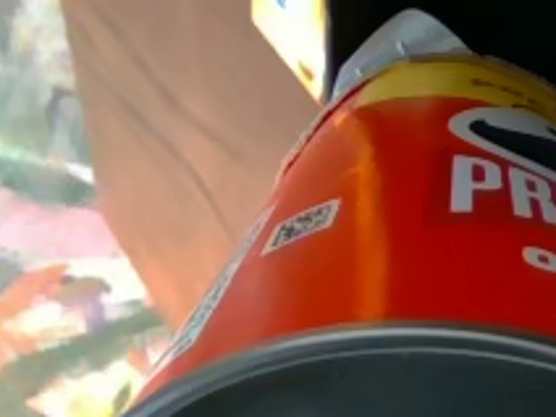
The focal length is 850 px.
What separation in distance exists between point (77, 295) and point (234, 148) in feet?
2.953

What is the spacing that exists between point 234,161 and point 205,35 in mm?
67

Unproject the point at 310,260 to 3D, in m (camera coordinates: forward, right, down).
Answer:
(0.077, 0.003, 0.005)

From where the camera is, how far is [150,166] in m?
0.658

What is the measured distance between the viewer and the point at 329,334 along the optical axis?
0.209 ft

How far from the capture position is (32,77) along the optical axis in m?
1.123

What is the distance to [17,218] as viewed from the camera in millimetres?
1209

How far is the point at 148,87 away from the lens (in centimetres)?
60.5

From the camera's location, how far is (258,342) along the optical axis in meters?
0.067

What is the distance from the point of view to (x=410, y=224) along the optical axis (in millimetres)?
78

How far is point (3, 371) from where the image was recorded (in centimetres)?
131.6

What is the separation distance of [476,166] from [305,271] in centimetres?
2.6

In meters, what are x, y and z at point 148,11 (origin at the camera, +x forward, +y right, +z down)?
(0.551, -0.076, -0.120)

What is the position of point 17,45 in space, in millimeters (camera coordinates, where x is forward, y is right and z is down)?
(1094, -304, -191)

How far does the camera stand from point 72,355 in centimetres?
135.7

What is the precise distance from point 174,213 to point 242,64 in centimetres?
22.6

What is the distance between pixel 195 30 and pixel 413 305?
430 mm

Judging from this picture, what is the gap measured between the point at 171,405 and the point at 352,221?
25 millimetres
